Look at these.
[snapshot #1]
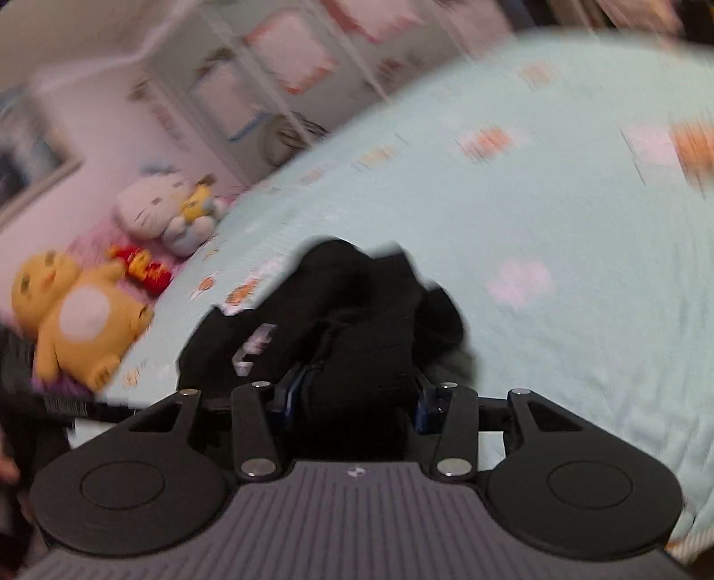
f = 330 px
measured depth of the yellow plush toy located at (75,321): 84.0 cm
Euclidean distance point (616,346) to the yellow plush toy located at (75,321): 132.5 cm
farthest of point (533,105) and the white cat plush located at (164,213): the white cat plush located at (164,213)
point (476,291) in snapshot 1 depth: 25.6 cm
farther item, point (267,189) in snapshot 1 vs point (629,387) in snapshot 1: point (267,189) in snapshot 1
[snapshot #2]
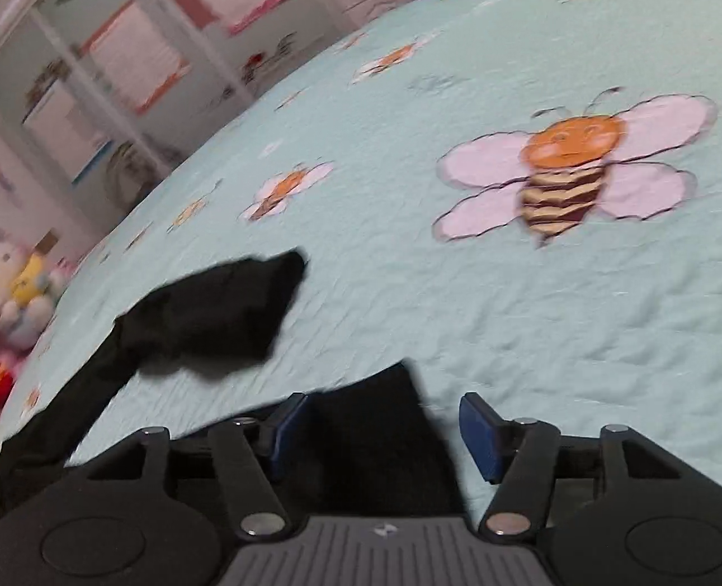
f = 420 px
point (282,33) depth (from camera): 192.6 cm
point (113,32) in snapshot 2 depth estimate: 171.9 cm
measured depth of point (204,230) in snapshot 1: 145.0 cm
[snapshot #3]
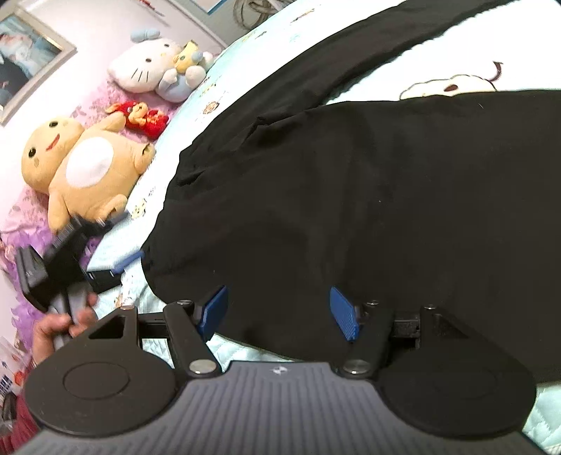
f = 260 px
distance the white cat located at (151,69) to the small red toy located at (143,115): 28.4 cm
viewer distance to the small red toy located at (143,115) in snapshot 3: 110.5 cm
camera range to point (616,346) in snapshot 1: 14.9 cm
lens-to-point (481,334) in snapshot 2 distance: 17.0 cm
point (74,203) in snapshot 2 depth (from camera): 224.6 cm
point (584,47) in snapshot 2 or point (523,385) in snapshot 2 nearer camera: point (523,385) in snapshot 2
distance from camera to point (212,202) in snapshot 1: 150.7 cm
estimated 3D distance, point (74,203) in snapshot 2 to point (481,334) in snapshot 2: 291.6 cm
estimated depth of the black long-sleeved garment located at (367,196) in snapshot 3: 17.3 cm
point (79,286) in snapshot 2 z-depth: 117.1 cm
